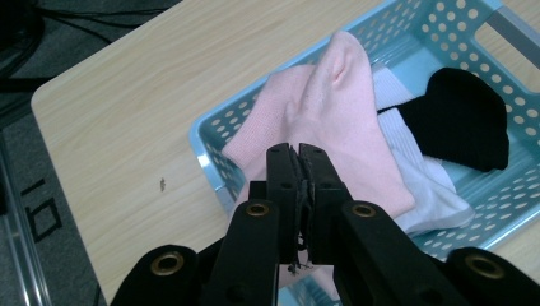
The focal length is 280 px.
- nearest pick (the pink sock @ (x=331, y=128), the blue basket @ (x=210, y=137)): pink sock
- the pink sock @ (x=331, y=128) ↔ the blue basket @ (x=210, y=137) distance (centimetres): 15
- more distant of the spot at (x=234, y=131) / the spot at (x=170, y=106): spot at (x=170, y=106)
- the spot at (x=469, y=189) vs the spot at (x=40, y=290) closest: spot at (x=469, y=189)
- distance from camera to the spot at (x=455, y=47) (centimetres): 29
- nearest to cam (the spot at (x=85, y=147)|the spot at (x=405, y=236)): spot at (x=405, y=236)
